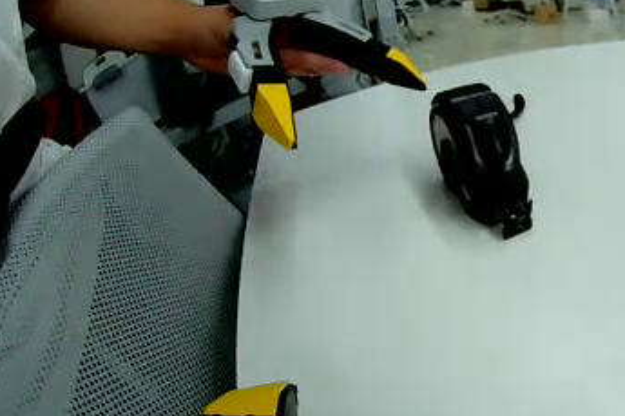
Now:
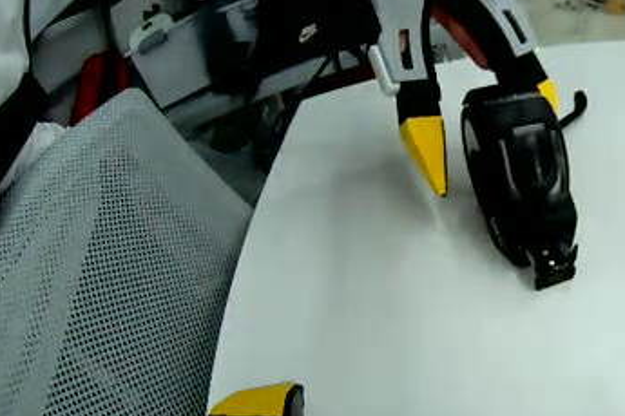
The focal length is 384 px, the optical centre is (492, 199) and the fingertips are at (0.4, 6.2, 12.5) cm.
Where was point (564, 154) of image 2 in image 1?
[515, 135]
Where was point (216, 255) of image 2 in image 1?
[216, 254]
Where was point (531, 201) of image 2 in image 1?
[493, 170]
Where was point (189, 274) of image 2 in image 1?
[194, 271]
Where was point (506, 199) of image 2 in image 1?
[473, 171]
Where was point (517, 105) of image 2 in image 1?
[475, 100]
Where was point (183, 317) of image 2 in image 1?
[194, 309]
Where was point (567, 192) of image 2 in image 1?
[519, 164]
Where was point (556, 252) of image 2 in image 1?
[515, 208]
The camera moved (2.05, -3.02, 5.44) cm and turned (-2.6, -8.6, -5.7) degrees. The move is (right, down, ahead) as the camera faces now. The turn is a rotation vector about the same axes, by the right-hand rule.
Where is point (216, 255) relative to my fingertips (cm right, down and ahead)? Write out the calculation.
Same point in image 1: (216, 254)
Lens distortion: noticeable, but triangulation still works here
Without the rotation = (216, 254) rotated by (2.6, 8.6, 5.7) degrees = (293, 210)
Disparity in x = 293 - 216 = 77 px
Pixels from centre = 293 - 492 = -199 px
Depth = (focal length · move right - pixels from centre · move ahead) / disparity = (384 · 2.05 - (-199) · 5.44) / 77 = (787.2 - (-1082.56)) / 77 = 1869.76 / 77 = 24.3 cm
Right of the camera ≈ -21.7 cm
Down from the camera ≈ 4.5 cm
From the fingertips = (right, down, depth) - fingertips = (-21.7, 4.5, 24.3) - (0.4, 6.2, 12.5) = (-22.1, -1.7, 11.8) cm
Between the fingers? no
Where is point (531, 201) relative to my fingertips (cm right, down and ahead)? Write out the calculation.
Same point in image 1: (493, 170)
Lens distortion: small
Without the rotation = (493, 170) rotated by (2.6, 8.6, 5.7) degrees = (555, 155)
Disparity in y = 155 - 201 = -46 px
Pixels from centre = 155 - 199 = -44 px
Depth = (focal length · move down - pixels from centre · move ahead) / disparity = (384 · (-3.02) - (-44) · 5.44) / (-46) = (-1159.68 - (-239.36)) / (-46) = -920.32 / (-46) = 20.0 cm
Right of the camera = (x - centre x) · depth / focal length = (531 - 492) · 20.0 / 384 = 2.0 cm
Down from the camera = (y - centre y) · depth / focal length = (201 - 199) · 20.0 / 384 = 0.1 cm
From the fingertips = (right, down, depth) - fingertips = (2.0, 0.1, 20.0) - (0.4, 6.2, 12.5) = (1.6, -6.1, 7.5) cm
Between the fingers? no
